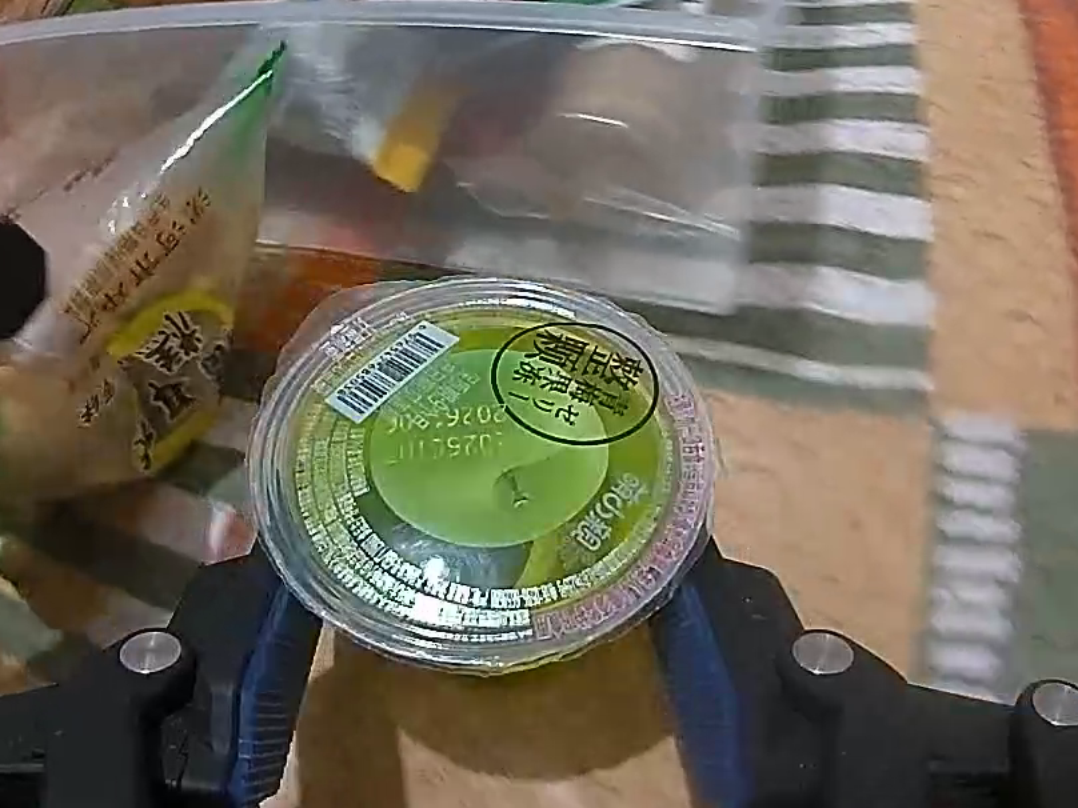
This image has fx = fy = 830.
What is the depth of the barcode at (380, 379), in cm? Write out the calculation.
Real size ≈ 1.8 cm
Opposite edges: (340, 413), (441, 328)
Size in pixels = √((441 − 340)² + (413 − 328)²) = 132 px
Distance from the camera = focal length × real size / size in pixels = 830 × 1.8 / 132 = 11.3 cm
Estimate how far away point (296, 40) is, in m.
0.140
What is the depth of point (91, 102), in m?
0.180
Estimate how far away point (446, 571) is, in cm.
8.7
